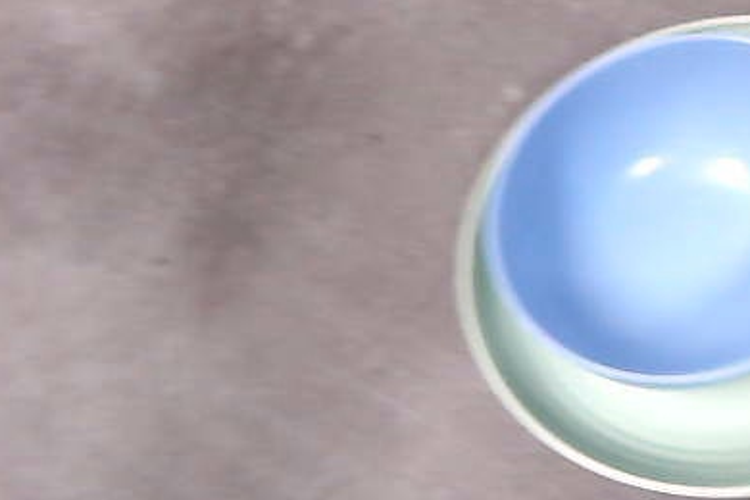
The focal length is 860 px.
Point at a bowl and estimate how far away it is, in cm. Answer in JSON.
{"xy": [691, 197], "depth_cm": 36.9}
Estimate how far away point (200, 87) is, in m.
0.46
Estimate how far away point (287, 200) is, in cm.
41.8
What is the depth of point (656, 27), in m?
0.40
